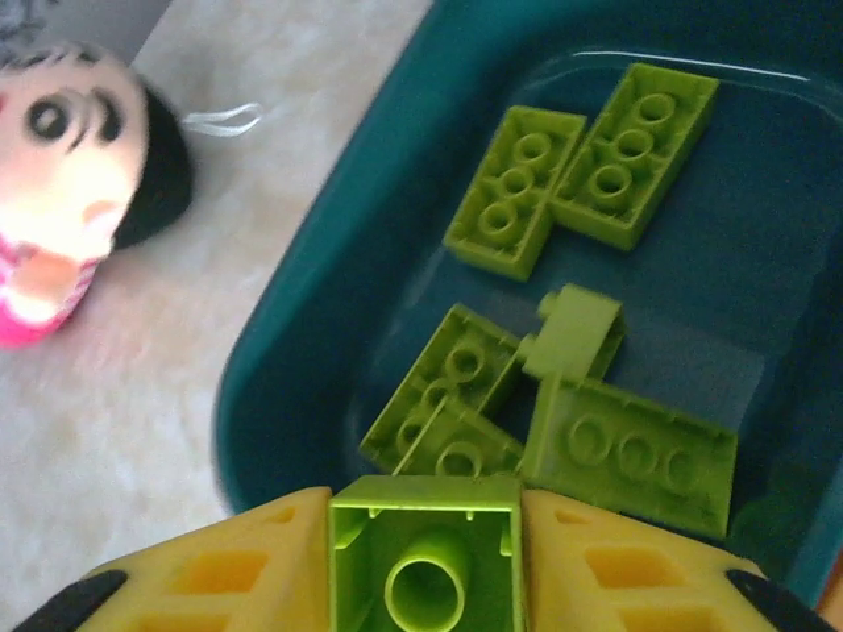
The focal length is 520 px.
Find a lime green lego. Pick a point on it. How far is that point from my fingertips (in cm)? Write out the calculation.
Where the fingertips would meet: pixel (425, 517), depth ≈ 9.3 cm
Lime green lego: pixel (426, 547), depth ≈ 8.2 cm
Forward = object depth - fingertip depth = 8.2 - 9.3 = -1.1 cm
Right of the fingertips ≈ 0.0 cm
Down from the fingertips ≈ 0.1 cm
Total distance = sqrt(forward^2 + right^2 + down^2) = sqrt((-1.1)^2 + 0.0^2 + 0.1^2) = 1.1 cm
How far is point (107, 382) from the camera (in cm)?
29.2
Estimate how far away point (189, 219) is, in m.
0.307
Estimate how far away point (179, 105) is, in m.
0.347
